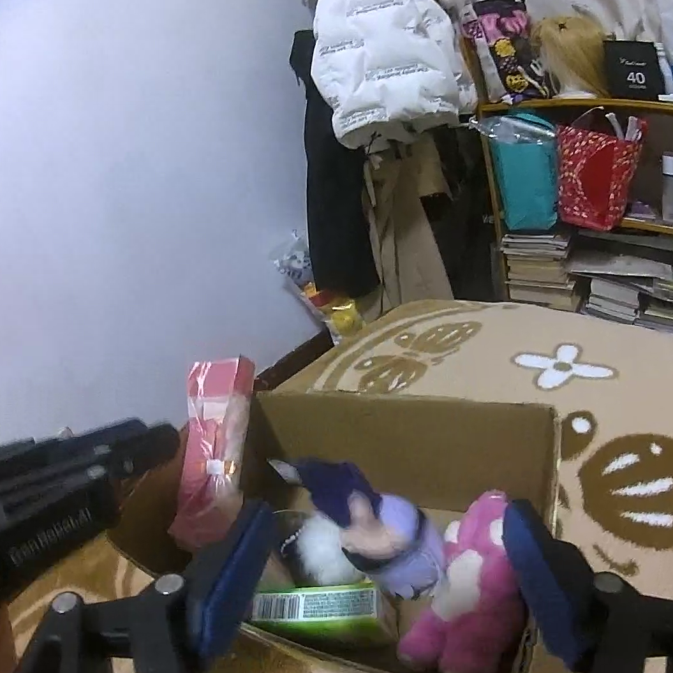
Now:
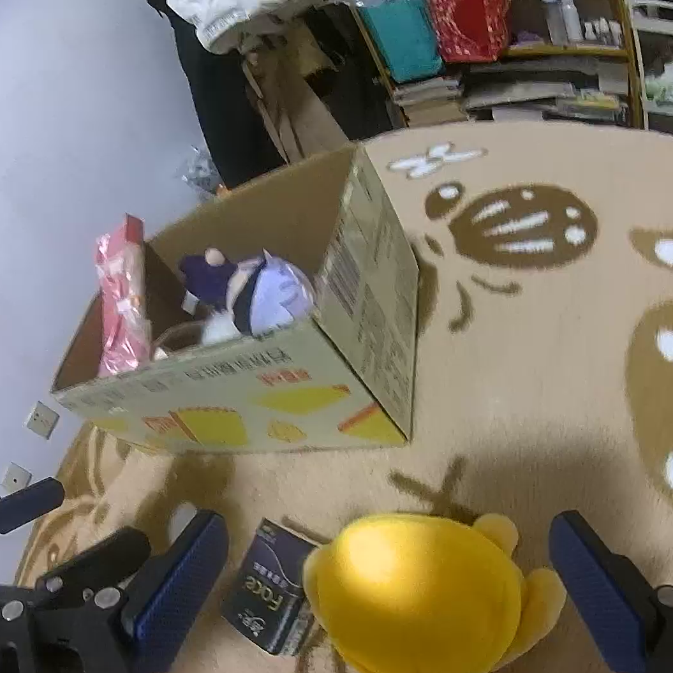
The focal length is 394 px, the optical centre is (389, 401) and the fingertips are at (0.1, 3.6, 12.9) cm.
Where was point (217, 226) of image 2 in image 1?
[354, 425]
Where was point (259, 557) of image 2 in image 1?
out of view
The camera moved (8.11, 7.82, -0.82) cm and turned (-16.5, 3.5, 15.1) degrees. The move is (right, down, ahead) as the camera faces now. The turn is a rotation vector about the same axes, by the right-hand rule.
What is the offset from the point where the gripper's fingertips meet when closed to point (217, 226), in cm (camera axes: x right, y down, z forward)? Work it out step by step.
Same point in image 1: (354, 425)
Lens distortion: too large to triangulate
Depth by eye ≈ 24.8 cm
Right of the camera ≈ -12.6 cm
Down from the camera ≈ -12.8 cm
Offset = (right, down, depth) - fingertips = (-12.6, -12.8, 24.8) - (0.1, 3.6, 12.9) = (-12.7, -16.4, 11.9) cm
Is that point where the fingertips would close? no
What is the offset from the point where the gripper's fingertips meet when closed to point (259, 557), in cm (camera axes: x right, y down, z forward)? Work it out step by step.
Same point in image 1: out of view, so can't triangulate
Depth by eye ≈ 18.8 cm
Right of the camera ≈ -6.8 cm
Down from the camera ≈ 8.2 cm
Offset = (right, down, depth) - fingertips = (-6.8, 8.2, 18.8) - (0.1, 3.6, 12.9) = (-6.9, 4.6, 5.9) cm
Is that point where the fingertips would close? no
